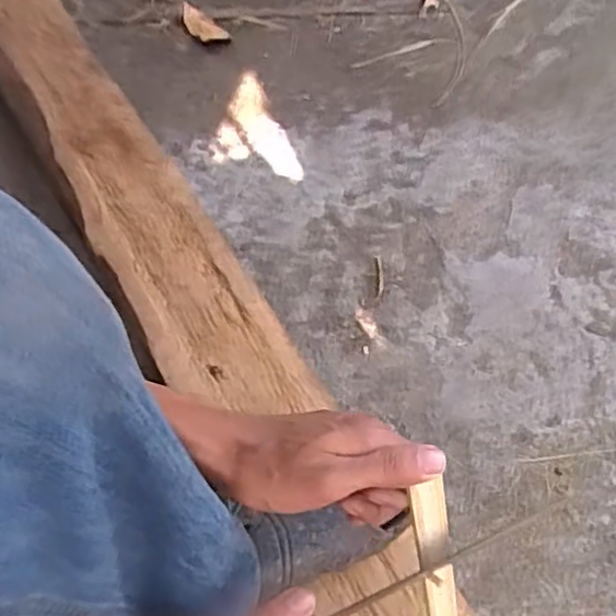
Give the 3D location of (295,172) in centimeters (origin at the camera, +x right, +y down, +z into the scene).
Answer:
(-1.0, -16.3, 91.3)

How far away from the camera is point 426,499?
0.410m

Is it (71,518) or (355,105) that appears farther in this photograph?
(355,105)

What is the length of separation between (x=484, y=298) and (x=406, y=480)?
0.449m

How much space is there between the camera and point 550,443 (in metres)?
0.686

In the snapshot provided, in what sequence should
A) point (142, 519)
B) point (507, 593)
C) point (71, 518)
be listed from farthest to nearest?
point (507, 593) → point (142, 519) → point (71, 518)

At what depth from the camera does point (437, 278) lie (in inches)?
32.09

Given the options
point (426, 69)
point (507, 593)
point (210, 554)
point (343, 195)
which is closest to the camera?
point (210, 554)

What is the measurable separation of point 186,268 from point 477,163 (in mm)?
400

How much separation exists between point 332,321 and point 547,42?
0.568 metres

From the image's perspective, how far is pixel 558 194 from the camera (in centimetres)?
87.9

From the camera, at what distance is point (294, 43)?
1.071 meters

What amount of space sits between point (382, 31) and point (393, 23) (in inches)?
1.03

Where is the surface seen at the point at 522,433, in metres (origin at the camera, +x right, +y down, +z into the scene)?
(0.216, 0.126, 0.695)

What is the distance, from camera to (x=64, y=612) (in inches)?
12.12

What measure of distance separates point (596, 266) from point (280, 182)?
39.1 centimetres

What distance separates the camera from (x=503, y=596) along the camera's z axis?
599 mm

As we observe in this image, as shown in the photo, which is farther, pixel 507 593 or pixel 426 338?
pixel 426 338

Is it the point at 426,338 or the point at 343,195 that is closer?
the point at 426,338

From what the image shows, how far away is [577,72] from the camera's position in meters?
1.005

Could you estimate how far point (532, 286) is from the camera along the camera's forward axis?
799 millimetres

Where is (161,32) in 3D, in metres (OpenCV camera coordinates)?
(-0.194, -0.375, 1.076)

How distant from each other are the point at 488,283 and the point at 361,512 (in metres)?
0.459
